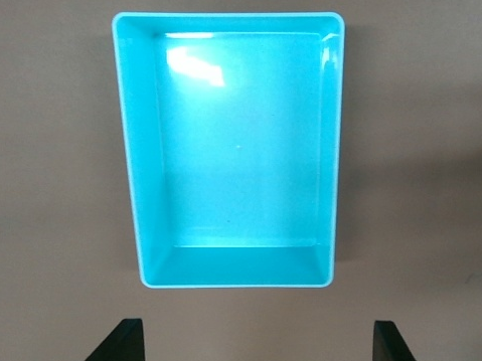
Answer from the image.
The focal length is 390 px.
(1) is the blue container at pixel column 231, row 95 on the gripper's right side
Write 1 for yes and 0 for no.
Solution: 0
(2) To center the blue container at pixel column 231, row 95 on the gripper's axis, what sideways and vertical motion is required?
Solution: Left: 6 centimeters and up: 17 centimeters.
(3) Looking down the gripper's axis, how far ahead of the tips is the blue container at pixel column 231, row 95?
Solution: Approx. 38 centimeters.
